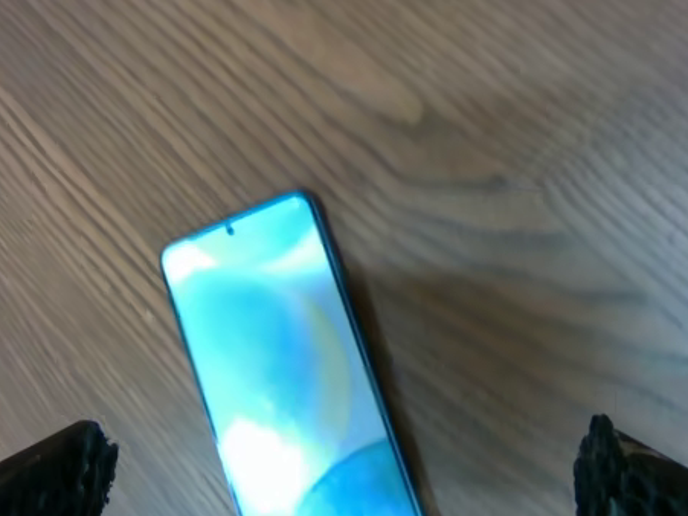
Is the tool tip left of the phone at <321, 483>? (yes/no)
no
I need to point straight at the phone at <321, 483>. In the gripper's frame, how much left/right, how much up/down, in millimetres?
Go 11 millimetres left and 84 millimetres down.
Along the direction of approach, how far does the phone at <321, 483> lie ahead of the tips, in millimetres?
Estimated 66 millimetres.
